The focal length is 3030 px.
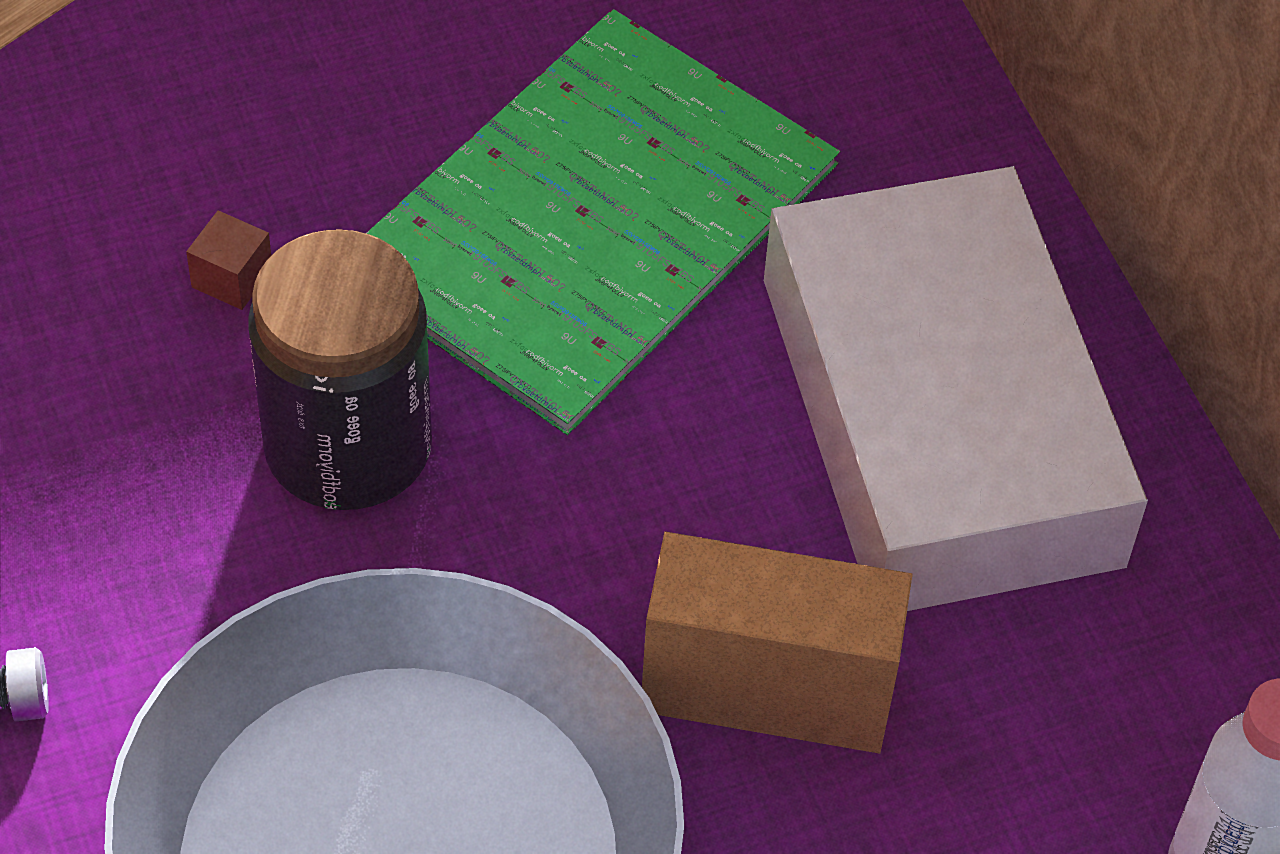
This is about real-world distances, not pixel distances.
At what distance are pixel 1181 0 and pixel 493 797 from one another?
46.2cm

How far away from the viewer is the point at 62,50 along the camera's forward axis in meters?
1.545

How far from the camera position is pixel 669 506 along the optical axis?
4.602 feet

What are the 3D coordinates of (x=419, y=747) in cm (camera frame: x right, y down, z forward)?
(-9.6, 14.0, 132.4)

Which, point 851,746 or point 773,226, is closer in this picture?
point 851,746

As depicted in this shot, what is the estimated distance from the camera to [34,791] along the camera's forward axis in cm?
131.0

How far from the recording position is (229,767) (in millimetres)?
1315

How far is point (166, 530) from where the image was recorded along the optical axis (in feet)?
4.549

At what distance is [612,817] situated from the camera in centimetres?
130.7

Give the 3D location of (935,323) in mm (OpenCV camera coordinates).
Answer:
(136, -48, 1394)

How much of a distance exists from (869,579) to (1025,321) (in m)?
0.176

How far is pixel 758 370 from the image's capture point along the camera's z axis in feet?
4.749

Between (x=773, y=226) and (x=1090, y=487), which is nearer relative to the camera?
(x=1090, y=487)

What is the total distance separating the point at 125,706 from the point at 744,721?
0.894 ft

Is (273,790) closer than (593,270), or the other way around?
(273,790)

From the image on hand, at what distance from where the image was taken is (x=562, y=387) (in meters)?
1.426

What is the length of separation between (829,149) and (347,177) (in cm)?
24.0
